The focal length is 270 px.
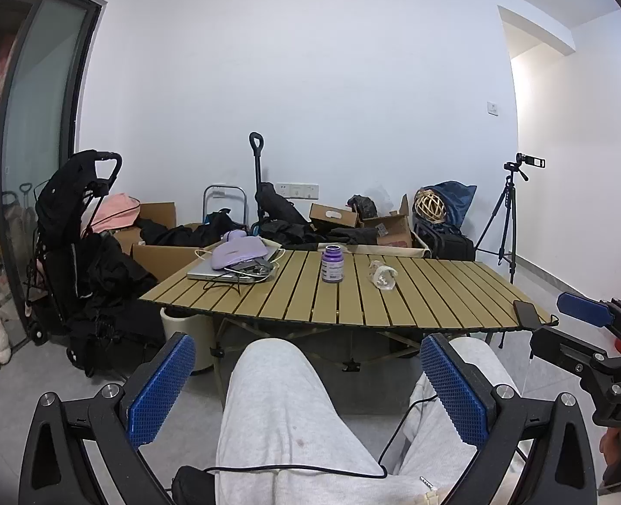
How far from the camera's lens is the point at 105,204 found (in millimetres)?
1329

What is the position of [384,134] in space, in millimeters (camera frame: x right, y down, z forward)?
(431, -687, 1401)

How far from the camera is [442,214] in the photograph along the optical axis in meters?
1.34

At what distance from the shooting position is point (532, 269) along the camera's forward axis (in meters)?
1.42

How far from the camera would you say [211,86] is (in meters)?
1.40

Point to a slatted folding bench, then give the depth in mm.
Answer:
(439, 292), 735 mm

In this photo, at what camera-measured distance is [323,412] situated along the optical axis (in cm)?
28.8

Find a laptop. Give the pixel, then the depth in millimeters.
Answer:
(204,271), 786 millimeters

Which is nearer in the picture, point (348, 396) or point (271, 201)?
point (348, 396)

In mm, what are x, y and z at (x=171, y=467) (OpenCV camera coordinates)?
(-437, 668, 543)

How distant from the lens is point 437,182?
143.7 centimetres

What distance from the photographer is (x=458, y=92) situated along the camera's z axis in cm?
128.1

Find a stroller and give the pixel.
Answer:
(71, 223)

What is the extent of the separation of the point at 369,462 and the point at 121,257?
1.17 m

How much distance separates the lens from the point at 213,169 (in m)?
1.55

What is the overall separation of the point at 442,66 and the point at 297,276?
1.61m

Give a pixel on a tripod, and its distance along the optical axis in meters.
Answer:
(508, 215), 1.224 meters

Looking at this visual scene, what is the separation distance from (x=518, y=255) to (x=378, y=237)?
1352 mm

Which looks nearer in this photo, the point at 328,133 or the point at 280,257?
the point at 280,257

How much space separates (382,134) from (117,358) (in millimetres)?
1804

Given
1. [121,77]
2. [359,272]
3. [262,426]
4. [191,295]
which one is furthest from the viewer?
[121,77]
